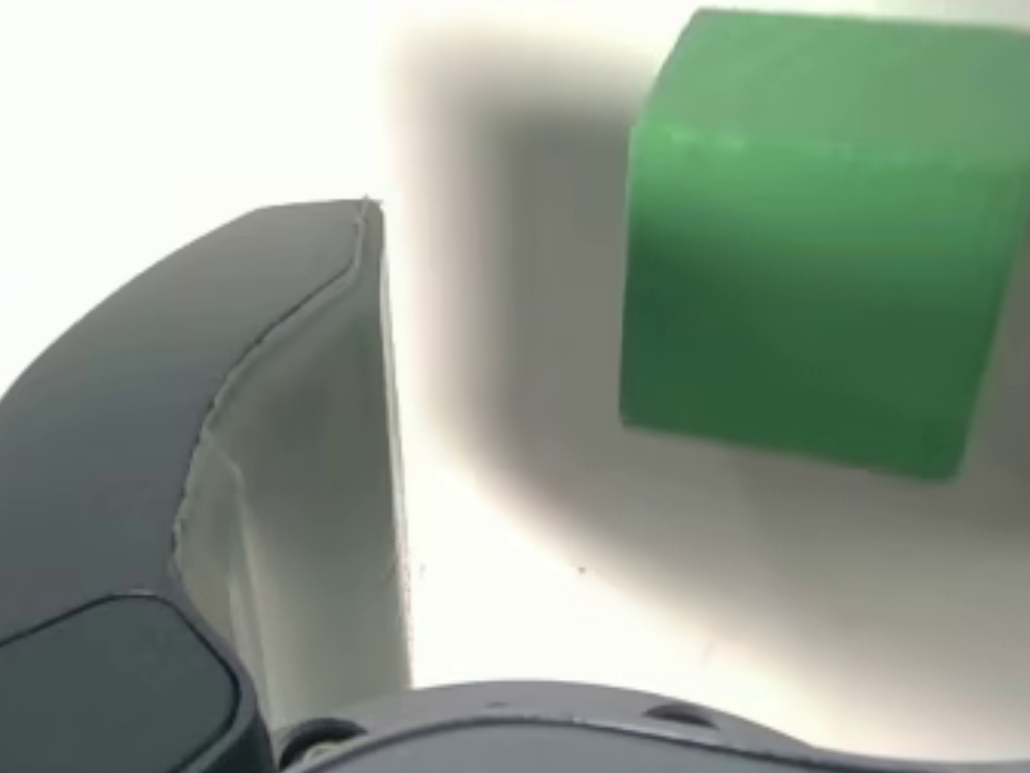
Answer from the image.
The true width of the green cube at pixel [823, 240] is 4 cm.
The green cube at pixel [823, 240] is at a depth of 12 cm.
